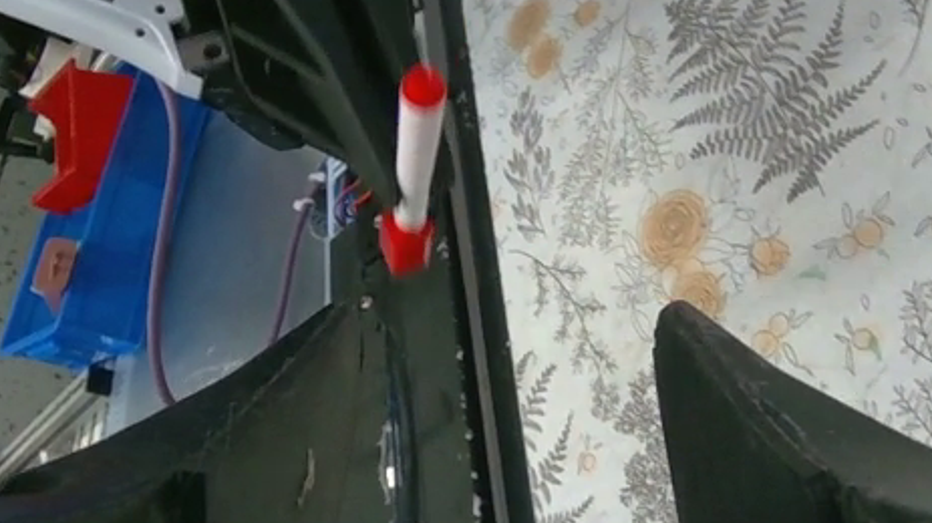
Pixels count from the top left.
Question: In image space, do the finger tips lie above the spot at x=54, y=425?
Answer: Yes.

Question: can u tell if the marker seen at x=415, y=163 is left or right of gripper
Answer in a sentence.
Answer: To grasp the marker seen at x=415, y=163, the jaws have to slide left.

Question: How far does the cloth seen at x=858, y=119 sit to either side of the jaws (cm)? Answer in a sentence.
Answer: The sideways correction needed to align the end effector with the cloth seen at x=858, y=119 is 14.7 cm right.

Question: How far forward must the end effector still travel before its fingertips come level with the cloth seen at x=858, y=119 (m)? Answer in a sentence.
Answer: Along the tool axis, the cloth seen at x=858, y=119 sits beyond the tool tip by 0.183 m.

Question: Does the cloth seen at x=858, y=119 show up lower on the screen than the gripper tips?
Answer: No.

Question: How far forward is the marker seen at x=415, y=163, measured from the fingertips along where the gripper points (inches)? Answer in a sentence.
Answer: The axial distance from the jaws to the marker seen at x=415, y=163 is 2.5 in.

